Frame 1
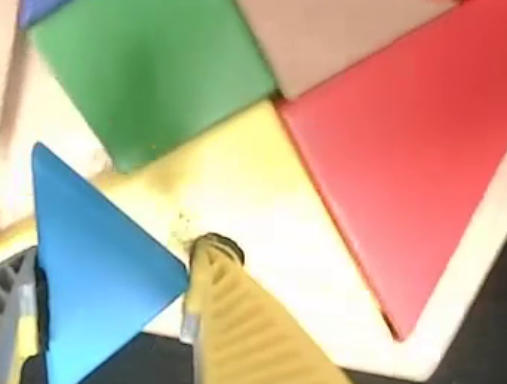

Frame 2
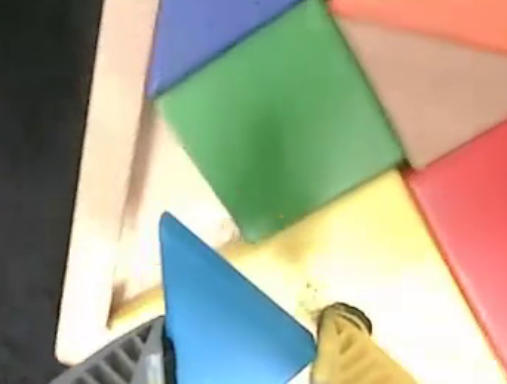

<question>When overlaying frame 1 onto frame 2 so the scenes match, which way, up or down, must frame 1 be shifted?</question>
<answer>down</answer>
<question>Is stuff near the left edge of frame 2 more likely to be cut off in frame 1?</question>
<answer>yes</answer>
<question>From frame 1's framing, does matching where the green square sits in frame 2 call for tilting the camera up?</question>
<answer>yes</answer>
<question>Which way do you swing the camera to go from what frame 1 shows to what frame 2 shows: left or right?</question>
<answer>left</answer>
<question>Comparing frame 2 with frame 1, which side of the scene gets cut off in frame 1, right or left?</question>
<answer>left</answer>
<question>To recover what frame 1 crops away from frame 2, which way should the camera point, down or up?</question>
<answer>up</answer>
